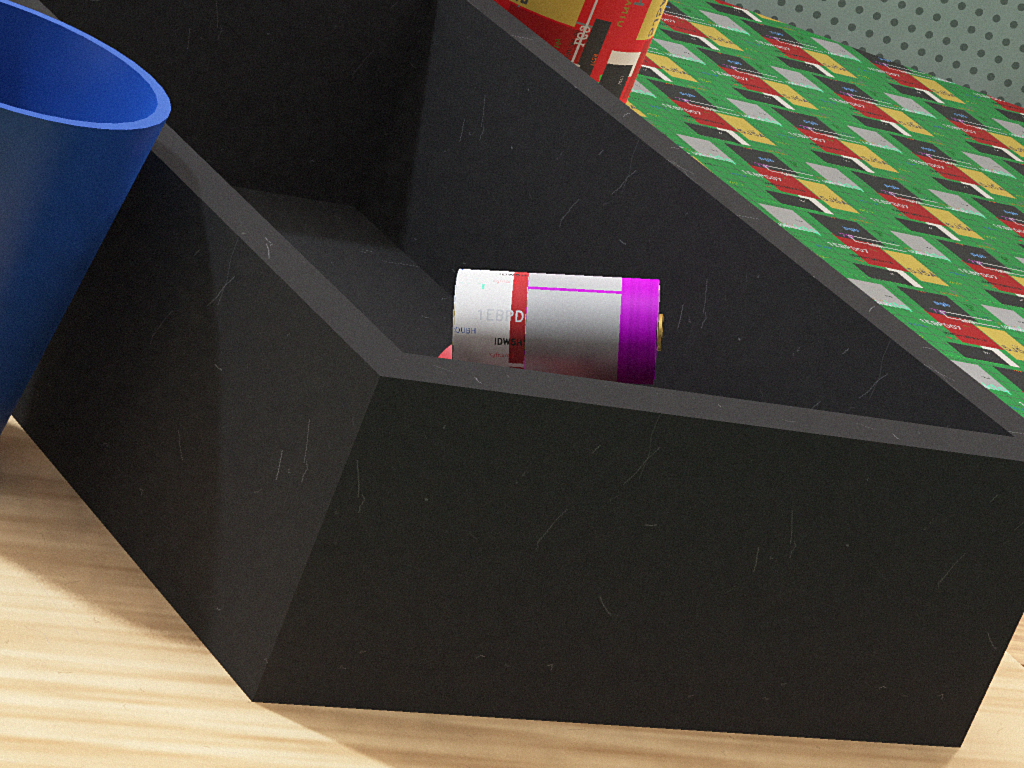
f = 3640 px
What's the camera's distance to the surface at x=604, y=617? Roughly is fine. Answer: about 776 mm
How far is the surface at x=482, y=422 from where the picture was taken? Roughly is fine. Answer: about 732 mm
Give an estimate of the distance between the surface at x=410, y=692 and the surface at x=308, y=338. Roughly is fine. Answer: about 80 mm
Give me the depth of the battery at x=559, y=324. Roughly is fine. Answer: about 886 mm
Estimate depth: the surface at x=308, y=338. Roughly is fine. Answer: about 734 mm
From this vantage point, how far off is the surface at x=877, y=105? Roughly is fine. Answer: about 4310 mm
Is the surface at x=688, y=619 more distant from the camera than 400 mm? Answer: yes
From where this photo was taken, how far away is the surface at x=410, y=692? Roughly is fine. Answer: about 758 mm
